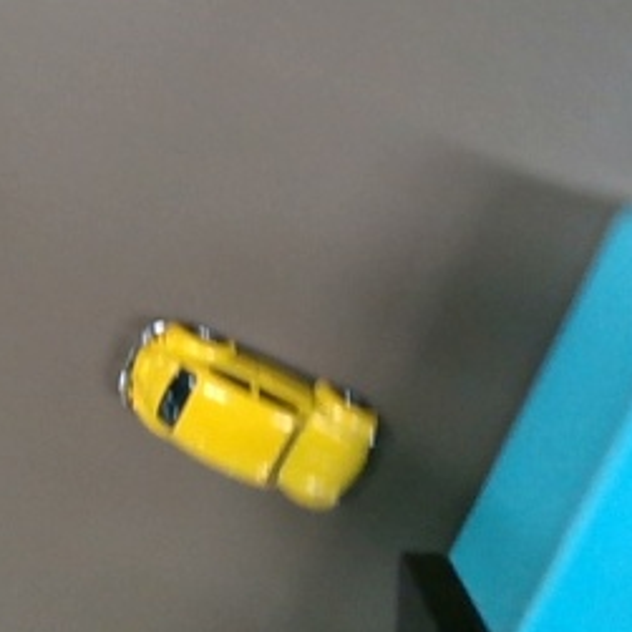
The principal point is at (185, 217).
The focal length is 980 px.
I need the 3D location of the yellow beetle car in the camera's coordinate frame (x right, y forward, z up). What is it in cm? (3.5, 39.4, -8.4)
